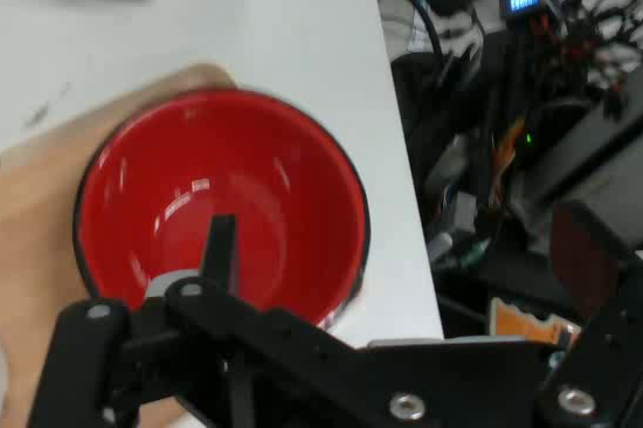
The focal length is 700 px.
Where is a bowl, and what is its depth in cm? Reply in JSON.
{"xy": [239, 195], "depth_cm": 43.4}
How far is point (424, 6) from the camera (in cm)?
116.0
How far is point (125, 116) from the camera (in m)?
0.450
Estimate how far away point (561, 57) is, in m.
0.801
